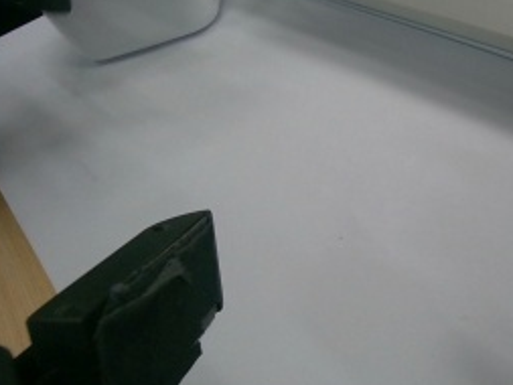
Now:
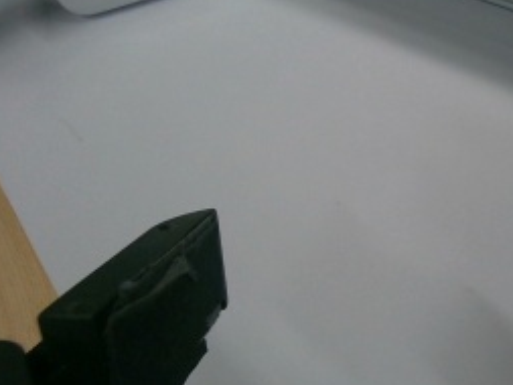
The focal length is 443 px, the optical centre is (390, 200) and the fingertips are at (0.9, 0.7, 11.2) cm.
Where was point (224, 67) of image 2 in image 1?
[231, 109]
